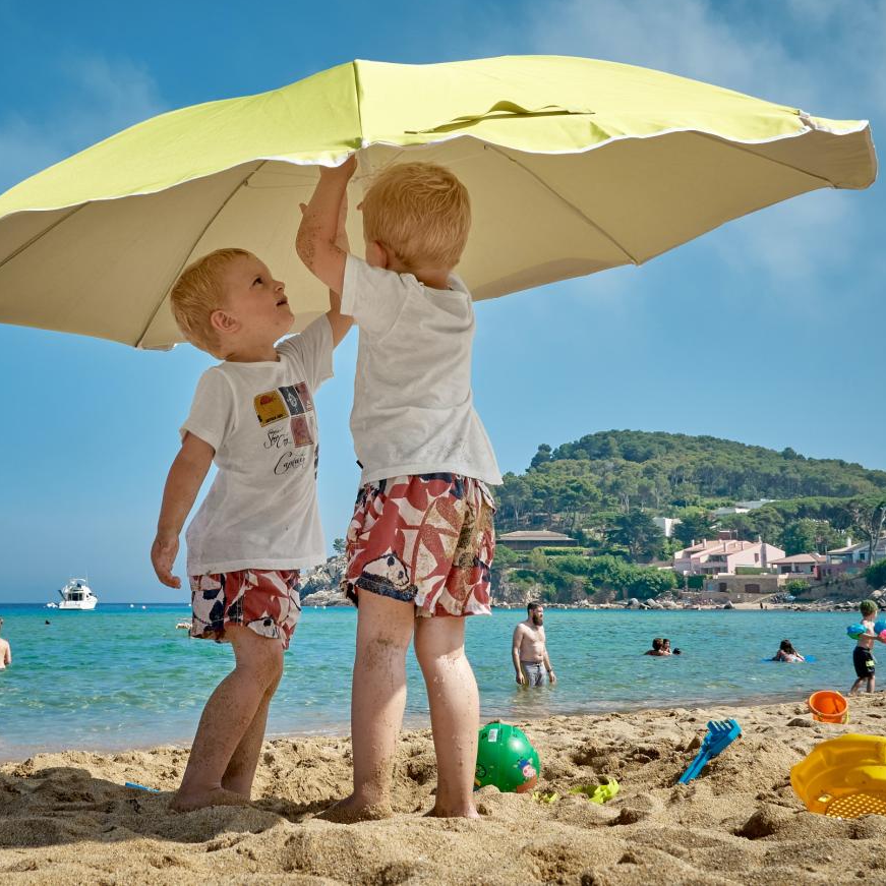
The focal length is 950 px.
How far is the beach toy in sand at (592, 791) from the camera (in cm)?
361.3
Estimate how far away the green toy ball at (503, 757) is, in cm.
365.2
